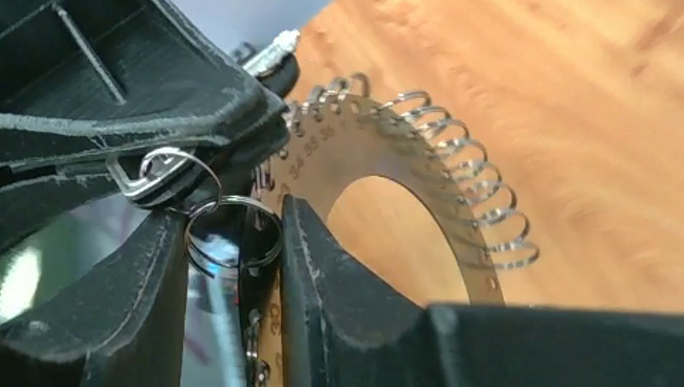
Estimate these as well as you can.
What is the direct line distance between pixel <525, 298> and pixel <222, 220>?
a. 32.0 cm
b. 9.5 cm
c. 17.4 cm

a

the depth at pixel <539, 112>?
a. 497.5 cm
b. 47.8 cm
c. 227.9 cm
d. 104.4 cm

b

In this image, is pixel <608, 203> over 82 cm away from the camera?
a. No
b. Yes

a

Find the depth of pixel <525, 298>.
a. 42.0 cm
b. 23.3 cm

a

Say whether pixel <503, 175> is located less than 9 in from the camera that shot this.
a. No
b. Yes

a

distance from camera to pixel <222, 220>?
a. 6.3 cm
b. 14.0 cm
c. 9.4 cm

b

